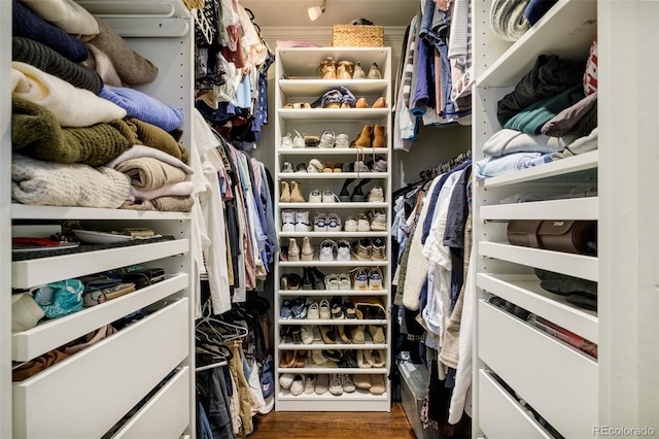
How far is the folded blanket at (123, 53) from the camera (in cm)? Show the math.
Opposite edges: (95, 17), (158, 71)
Real size ≈ 20.0 cm
Size in the image = √((158 − 95)² + (71 − 17)²) = 83 px
Focal length ≈ 330 px
Depth = focal length × real size / size in the image = 330 × 20.0 / 83 = 79.5 cm
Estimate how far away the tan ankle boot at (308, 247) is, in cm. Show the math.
Opposite edges: (307, 236), (307, 260)
Real size ≈ 14.4 cm
Size in the image = 260 − 236 = 24 px
Depth = focal length × real size / size in the image = 330 × 14.4 / 24 = 198.0 cm
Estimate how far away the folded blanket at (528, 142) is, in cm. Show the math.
Opposite edges: (482, 148), (566, 141)
Real size ≈ 20.5 cm
Size in the image = √((566 − 482)² + (148 − 141)²) = 84 px
Depth = focal length × real size / size in the image = 330 × 20.5 / 84 = 80.5 cm
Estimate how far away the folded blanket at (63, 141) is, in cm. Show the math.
Opposite edges: (11, 116), (129, 147)
Real size ≈ 17.1 cm
Size in the image = √((129 − 11)² + (147 − 116)²) = 122 px
Depth = focal length × real size / size in the image = 330 × 17.1 / 122 = 46.3 cm
